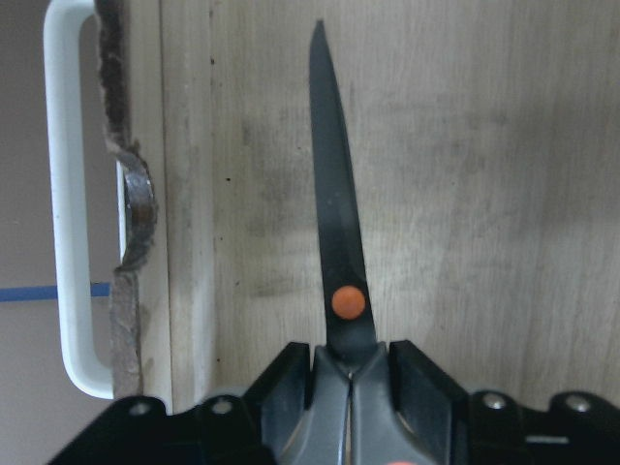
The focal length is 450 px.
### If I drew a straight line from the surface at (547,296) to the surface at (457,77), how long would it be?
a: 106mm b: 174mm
a

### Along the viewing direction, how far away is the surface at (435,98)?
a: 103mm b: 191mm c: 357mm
b

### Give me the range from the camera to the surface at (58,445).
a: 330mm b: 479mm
a

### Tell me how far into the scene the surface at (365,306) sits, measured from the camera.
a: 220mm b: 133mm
b

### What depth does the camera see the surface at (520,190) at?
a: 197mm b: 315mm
a

